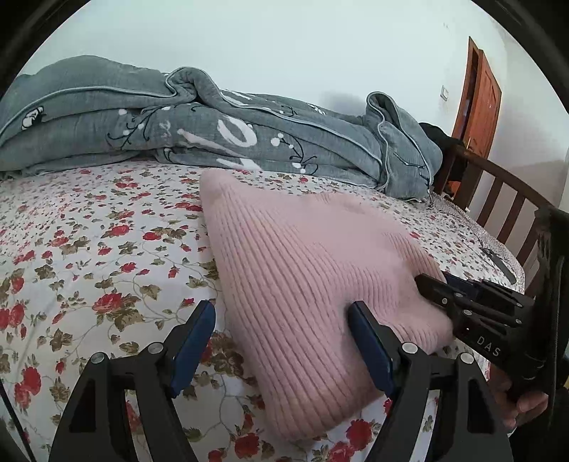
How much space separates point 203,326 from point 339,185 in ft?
1.692

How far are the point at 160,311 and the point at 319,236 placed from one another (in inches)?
4.90

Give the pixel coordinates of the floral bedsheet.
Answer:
(89, 248)

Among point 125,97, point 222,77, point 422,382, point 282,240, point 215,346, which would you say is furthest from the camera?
point 222,77

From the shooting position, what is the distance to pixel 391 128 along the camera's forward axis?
583mm

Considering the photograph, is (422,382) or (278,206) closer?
(422,382)

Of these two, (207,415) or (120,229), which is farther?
(120,229)

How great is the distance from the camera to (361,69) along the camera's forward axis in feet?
2.283

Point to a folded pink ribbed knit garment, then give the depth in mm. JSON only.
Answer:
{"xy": [306, 270], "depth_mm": 120}

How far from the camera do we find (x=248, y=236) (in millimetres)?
140

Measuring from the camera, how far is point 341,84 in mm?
724

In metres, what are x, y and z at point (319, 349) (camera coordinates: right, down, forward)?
(0.018, 0.046, 0.091)

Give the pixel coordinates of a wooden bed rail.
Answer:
[511, 218]

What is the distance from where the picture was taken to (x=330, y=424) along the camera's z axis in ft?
0.226

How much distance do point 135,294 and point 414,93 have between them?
141.6 centimetres

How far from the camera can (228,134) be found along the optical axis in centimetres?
40.9

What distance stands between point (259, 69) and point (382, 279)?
2.725 feet

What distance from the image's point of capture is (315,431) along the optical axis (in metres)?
0.067

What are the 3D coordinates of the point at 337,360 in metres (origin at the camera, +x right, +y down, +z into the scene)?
(0.026, 0.052, 0.088)

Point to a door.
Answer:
(479,103)

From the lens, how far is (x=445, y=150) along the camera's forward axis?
0.659 m
